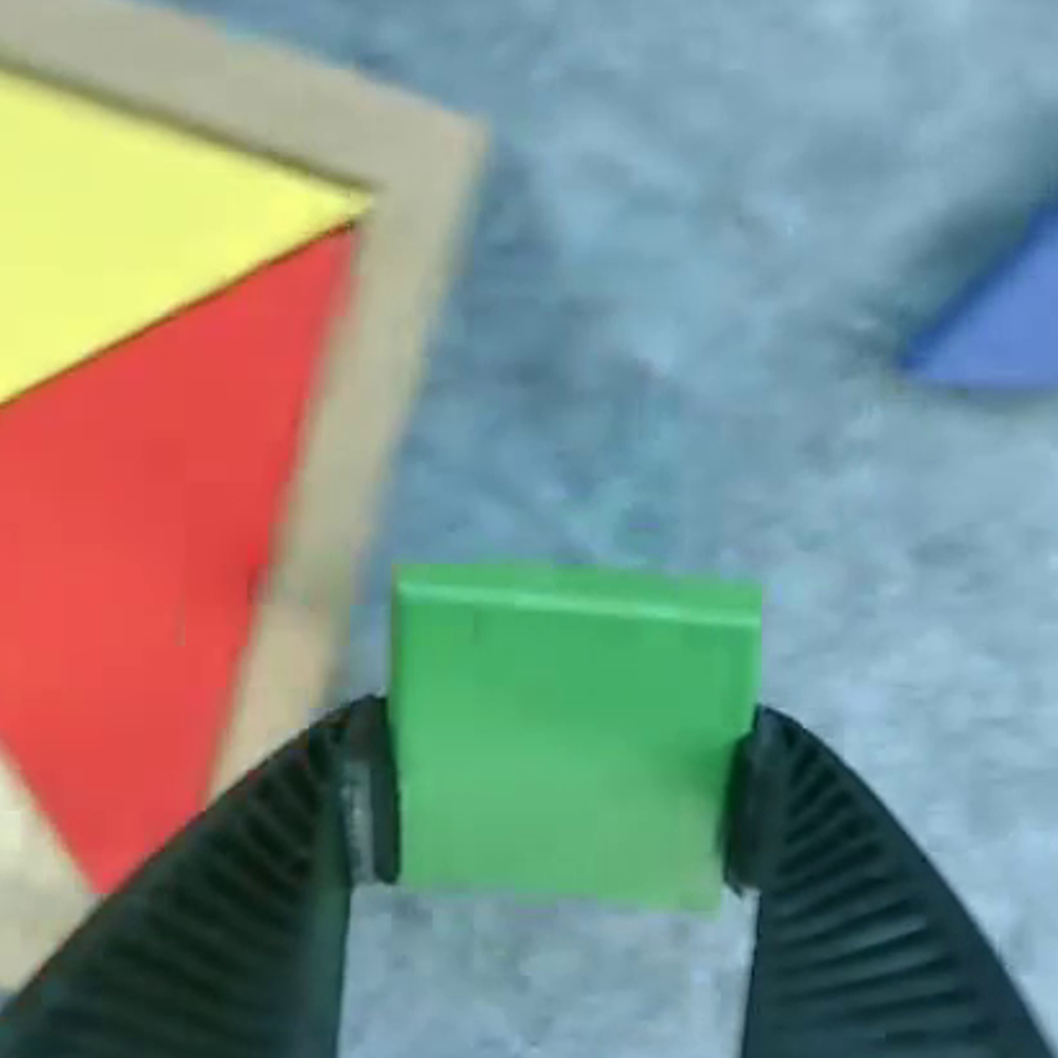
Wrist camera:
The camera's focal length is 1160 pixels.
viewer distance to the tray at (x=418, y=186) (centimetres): 12.3
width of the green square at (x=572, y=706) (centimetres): 3.4
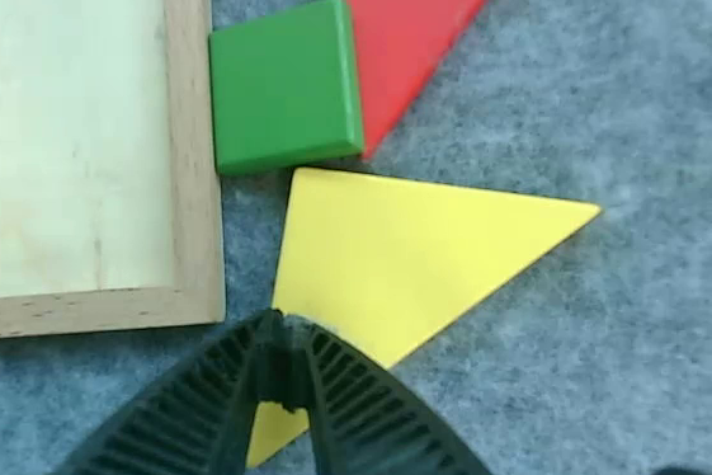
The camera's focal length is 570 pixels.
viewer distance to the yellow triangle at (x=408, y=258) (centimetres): 12.5
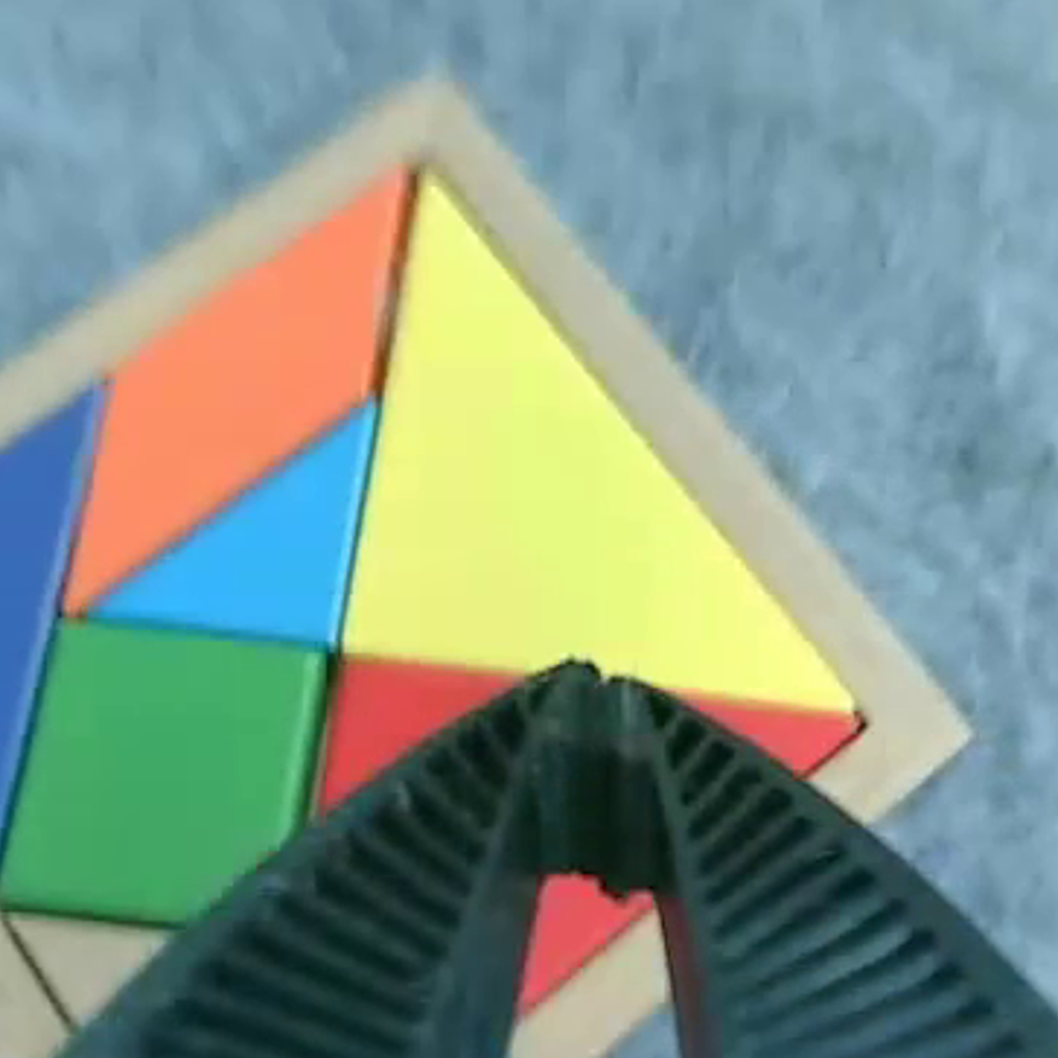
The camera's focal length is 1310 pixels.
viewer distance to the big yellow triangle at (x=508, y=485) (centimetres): 17.6
